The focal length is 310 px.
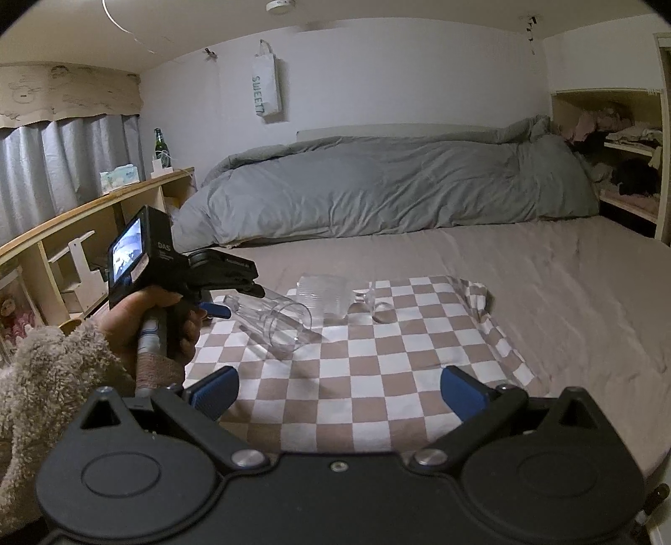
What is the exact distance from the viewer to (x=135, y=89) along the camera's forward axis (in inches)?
45.99

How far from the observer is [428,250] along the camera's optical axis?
3.157ft

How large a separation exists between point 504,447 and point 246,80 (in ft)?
5.485

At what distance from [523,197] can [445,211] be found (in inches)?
14.08

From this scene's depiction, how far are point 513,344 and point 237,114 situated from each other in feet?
4.988

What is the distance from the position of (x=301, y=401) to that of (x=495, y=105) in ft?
5.426

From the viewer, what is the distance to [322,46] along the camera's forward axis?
3.821ft

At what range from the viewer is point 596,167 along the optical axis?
3.641 ft

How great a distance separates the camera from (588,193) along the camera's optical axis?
41.08 inches

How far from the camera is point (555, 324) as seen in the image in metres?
0.538

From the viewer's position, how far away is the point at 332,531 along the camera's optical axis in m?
0.038

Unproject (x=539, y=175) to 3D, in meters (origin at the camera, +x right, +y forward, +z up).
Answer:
(0.868, 1.108, 0.507)

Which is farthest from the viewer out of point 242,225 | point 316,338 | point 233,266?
point 242,225

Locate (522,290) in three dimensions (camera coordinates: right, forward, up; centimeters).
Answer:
(44.1, 67.6, 0.1)

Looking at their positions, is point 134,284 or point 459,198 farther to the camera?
point 459,198

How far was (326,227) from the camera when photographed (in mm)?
1143

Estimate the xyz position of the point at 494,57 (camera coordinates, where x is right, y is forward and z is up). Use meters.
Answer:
(0.794, 1.141, 1.214)

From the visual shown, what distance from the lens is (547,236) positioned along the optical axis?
3.096 ft

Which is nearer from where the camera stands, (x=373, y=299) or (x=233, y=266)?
(x=233, y=266)

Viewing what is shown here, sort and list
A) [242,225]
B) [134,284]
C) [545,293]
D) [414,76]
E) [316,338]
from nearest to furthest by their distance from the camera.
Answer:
[134,284] < [316,338] < [545,293] < [242,225] < [414,76]

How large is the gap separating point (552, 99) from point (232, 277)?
1859 mm

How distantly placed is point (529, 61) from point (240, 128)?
1.606 metres

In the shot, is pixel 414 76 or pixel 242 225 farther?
pixel 414 76
